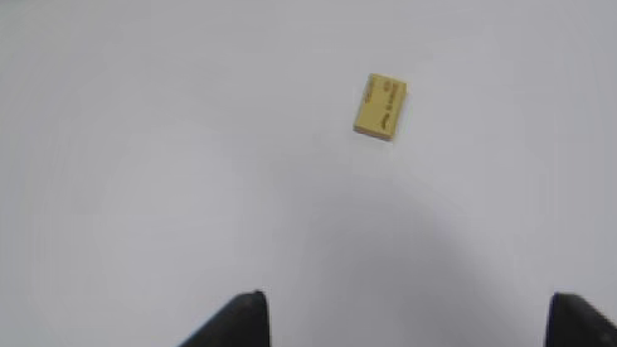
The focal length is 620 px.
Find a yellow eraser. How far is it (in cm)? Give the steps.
Position in the image: (383, 100)
Endpoints: (372, 135), (390, 77)
Size in pixels = √((390 - 372)² + (135 - 77)²) = 61 px
Physical size ≈ 3.4 cm
Distance from the camera = focal length × physical size / size in pixels = 620 × 3.4 / 61 = 34.6 cm
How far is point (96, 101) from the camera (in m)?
0.326
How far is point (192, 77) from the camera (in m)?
0.334
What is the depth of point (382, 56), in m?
0.348
